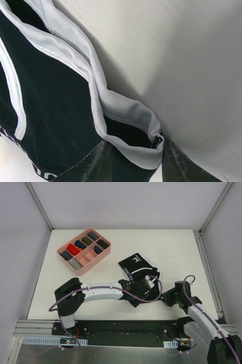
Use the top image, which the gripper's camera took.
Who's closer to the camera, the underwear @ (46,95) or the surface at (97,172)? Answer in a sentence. It looks like the surface at (97,172) is nearer.
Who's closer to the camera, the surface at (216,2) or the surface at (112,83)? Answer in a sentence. It looks like the surface at (216,2) is nearer.
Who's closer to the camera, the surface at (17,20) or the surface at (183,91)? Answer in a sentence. It looks like the surface at (183,91) is nearer.
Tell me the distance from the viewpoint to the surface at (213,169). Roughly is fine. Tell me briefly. Roughly 14 cm.
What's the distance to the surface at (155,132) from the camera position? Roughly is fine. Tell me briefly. Estimated at 14 cm.
